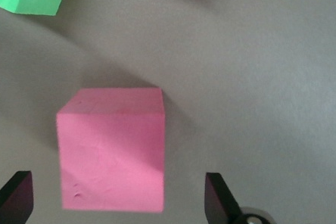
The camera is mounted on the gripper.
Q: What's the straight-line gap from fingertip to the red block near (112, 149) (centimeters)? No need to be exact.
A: 2
